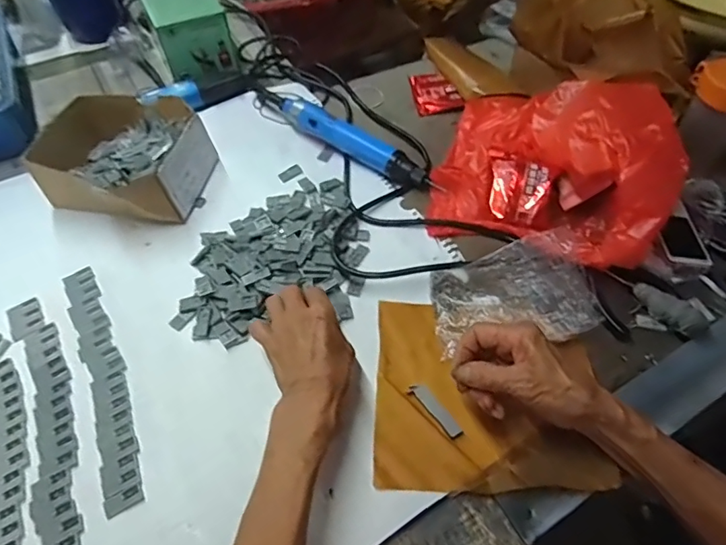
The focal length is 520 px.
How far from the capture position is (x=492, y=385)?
0.39 meters

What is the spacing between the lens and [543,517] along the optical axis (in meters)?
0.40

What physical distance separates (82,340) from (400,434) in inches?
12.38

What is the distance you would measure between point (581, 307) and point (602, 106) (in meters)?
0.21

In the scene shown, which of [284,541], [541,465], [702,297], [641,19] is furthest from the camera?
[641,19]

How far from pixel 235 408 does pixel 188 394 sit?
46mm

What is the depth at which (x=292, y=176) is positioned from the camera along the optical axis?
2.138ft

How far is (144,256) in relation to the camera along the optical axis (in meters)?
0.58

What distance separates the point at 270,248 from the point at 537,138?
332 mm

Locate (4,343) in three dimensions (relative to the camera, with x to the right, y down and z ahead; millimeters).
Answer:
(-334, 65, 516)

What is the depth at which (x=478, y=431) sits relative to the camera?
0.45 metres

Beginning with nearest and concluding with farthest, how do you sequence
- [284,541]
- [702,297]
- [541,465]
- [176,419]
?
[284,541] < [541,465] < [176,419] < [702,297]

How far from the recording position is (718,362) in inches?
18.69

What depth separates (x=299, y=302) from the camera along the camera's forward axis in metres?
0.45

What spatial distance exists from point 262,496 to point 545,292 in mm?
306

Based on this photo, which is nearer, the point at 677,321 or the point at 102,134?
the point at 677,321

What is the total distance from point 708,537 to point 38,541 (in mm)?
489

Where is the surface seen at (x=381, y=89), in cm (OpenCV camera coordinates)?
(2.9, -27.0, 75.4)

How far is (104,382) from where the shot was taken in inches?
19.24

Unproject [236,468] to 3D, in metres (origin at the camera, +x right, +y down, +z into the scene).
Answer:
(-0.102, 0.159, 0.439)

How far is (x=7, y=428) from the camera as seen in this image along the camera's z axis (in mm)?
467

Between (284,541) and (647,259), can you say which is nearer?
(284,541)
